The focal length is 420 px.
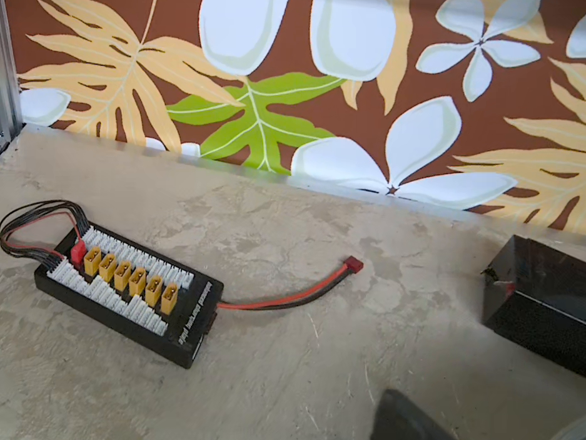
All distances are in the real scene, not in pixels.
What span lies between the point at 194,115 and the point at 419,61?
231 mm

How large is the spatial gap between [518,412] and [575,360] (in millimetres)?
67

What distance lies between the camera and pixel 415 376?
360 mm

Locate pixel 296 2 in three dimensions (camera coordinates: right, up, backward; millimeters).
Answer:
(2, 191, -394)

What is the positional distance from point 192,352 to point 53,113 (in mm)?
345

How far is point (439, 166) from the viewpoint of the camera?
51.9 cm

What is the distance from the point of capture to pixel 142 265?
330 millimetres

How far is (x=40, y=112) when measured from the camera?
0.455 m

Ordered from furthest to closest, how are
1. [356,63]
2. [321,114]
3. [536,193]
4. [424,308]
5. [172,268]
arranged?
[536,193]
[321,114]
[356,63]
[424,308]
[172,268]

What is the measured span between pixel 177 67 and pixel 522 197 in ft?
1.308

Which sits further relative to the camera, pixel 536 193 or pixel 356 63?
pixel 536 193

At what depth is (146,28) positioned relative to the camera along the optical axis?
1.310 ft

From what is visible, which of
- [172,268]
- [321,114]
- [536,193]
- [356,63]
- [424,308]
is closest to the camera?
[172,268]

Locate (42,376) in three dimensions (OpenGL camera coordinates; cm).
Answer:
(-17.1, -10.3, -26.4)

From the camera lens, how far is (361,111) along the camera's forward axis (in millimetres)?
472

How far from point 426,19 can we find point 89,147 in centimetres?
35.7

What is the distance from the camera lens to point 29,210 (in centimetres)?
34.8

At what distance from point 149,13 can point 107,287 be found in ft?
0.854

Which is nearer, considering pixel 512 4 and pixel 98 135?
pixel 512 4

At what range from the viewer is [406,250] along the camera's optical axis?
0.453m

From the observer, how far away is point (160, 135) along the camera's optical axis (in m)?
0.484

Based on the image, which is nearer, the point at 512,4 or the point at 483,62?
the point at 512,4

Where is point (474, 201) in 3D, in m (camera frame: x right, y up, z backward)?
(0.192, 0.023, -0.550)
